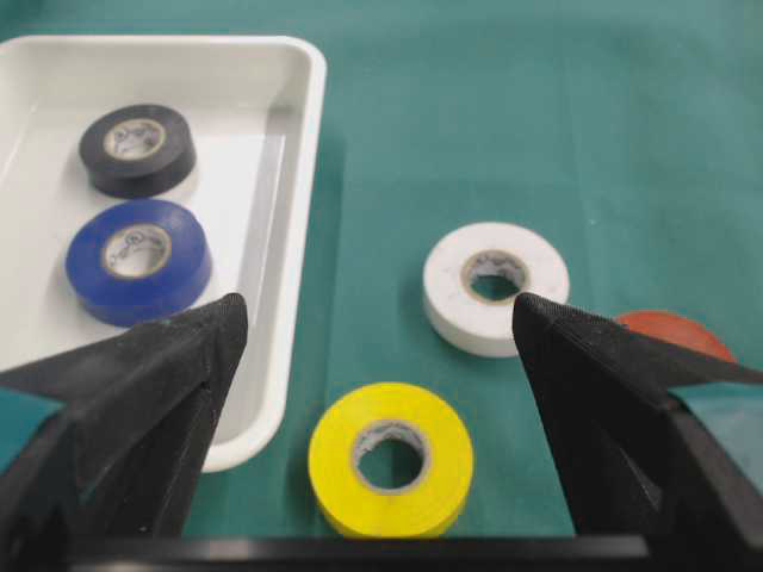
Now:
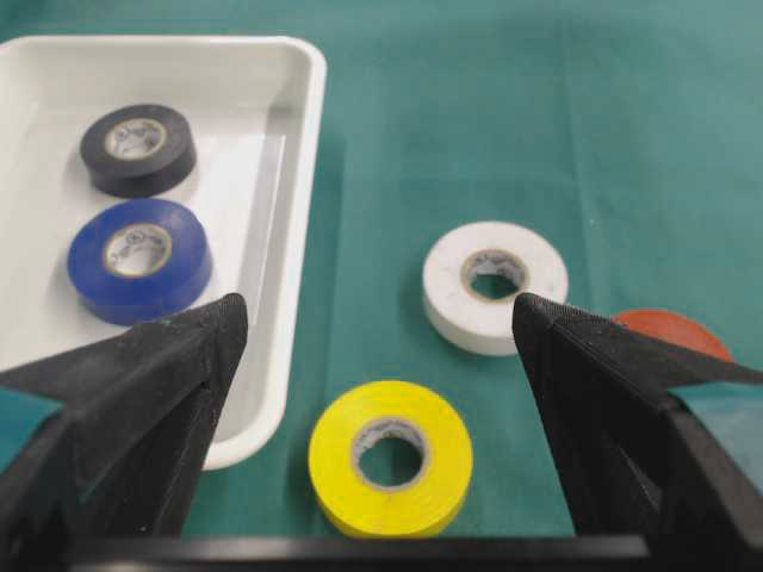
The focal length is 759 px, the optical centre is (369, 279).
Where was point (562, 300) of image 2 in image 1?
[562, 301]
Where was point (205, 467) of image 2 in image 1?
[205, 468]
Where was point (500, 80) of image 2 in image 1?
[500, 80]
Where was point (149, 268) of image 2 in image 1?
[149, 269]
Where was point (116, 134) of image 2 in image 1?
[115, 134]
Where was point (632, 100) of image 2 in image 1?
[632, 101]
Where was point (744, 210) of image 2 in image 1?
[744, 210]
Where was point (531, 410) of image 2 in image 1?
[531, 411]
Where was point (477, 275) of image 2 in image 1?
[478, 276]
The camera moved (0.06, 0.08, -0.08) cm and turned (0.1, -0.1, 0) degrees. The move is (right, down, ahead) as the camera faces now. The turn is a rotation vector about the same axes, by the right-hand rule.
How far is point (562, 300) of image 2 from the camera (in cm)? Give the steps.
In image 1: (562, 301)
Lens distortion: small
With the camera's turn undone = (562, 301) rotated by (-0.1, 0.1, 0) degrees = (563, 302)
Shift in y = 302 - 300 = 2 px, too small to triangulate
Estimated depth ≈ 39.6 cm
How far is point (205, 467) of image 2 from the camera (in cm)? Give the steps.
In image 1: (205, 468)
Lens distortion: small
With the camera's turn undone = (205, 468) rotated by (-0.1, 0.1, 0) degrees = (206, 469)
Shift in y = 469 - 467 = 2 px, too small to triangulate
Estimated depth ≈ 32.3 cm
